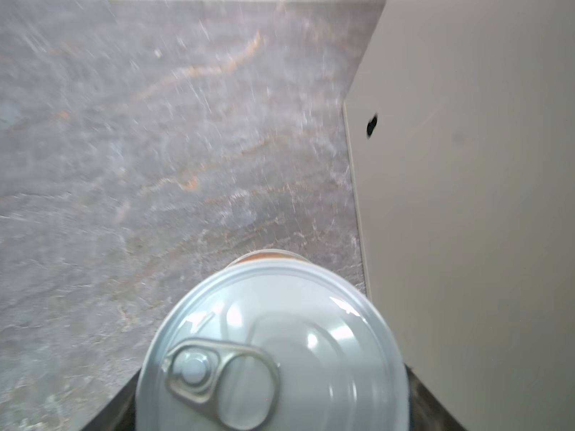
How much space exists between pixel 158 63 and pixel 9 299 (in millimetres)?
295

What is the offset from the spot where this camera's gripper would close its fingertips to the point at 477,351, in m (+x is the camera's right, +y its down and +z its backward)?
(0.099, 0.013, -0.031)

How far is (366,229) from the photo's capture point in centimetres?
25.0

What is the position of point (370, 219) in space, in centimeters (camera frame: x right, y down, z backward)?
(8.1, 0.4, -24.0)

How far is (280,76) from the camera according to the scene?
12.43 inches

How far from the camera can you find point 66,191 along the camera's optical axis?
0.826 ft

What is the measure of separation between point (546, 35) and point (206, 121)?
28.0 centimetres

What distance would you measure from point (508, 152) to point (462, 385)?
0.11m

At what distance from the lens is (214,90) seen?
30.1 centimetres

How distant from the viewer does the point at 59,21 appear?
0.31m

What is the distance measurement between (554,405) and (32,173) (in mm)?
429

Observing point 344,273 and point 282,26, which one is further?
point 282,26

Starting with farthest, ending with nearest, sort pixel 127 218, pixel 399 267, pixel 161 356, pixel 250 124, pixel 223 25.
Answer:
1. pixel 223 25
2. pixel 250 124
3. pixel 127 218
4. pixel 399 267
5. pixel 161 356

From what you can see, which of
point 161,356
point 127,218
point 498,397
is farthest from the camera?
point 127,218

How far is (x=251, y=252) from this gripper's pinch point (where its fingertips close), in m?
0.16

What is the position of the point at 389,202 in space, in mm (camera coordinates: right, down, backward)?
(84, -10, -205)

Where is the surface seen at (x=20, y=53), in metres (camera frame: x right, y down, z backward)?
(-0.345, -0.195, -0.290)

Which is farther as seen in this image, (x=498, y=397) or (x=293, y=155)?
(x=293, y=155)

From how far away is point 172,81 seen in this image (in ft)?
0.98

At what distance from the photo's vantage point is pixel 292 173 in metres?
0.28

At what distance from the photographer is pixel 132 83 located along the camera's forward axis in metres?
0.29

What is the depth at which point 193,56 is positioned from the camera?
312mm

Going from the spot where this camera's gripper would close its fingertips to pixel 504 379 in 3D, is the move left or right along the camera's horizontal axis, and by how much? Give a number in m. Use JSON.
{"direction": "right", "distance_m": 0.101}

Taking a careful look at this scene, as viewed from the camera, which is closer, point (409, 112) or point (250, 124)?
point (409, 112)

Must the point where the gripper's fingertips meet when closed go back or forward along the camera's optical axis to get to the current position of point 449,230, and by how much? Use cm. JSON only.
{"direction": "forward", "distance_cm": 4.6}

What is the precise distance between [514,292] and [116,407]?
14.7cm

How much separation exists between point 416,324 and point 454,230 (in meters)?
0.07
